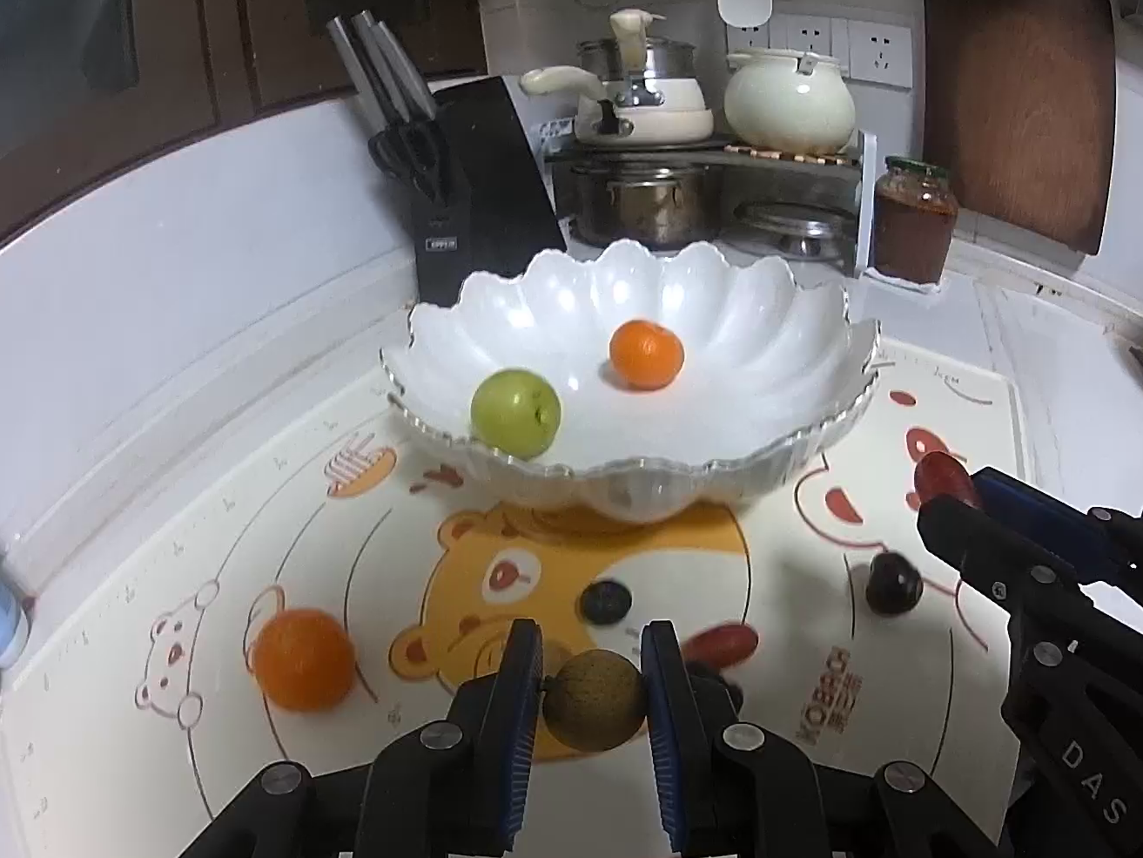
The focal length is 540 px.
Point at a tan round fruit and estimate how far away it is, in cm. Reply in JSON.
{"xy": [595, 700], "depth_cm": 10.6}
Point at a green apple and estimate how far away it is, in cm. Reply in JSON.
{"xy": [517, 414], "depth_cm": 27.1}
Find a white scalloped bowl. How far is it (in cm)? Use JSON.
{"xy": [773, 378], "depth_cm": 33.1}
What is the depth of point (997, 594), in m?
0.11
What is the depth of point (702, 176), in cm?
54.5
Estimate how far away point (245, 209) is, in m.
0.35
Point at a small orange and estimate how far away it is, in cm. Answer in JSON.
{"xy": [648, 354], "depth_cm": 31.9}
